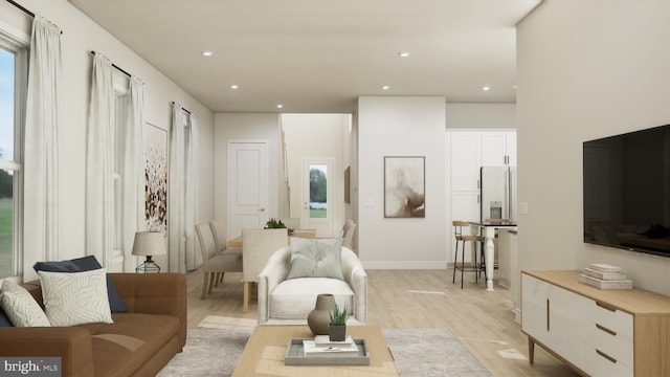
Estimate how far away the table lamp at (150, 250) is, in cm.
444.1
